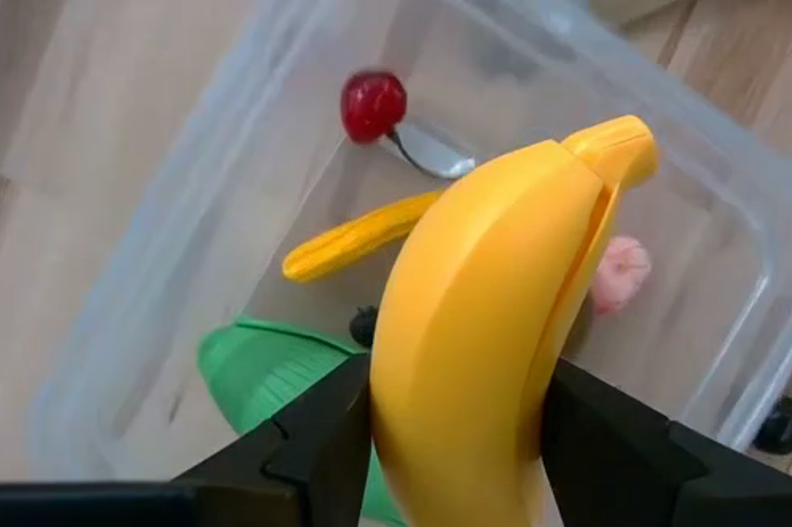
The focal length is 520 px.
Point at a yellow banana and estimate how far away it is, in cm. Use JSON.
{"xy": [477, 319], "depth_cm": 7.7}
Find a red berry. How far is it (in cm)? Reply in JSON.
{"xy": [373, 105], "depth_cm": 16.8}
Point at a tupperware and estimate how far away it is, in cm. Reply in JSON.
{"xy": [764, 239], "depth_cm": 21.5}
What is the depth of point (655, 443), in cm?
6.8
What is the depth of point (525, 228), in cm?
7.5
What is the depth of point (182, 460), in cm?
19.4
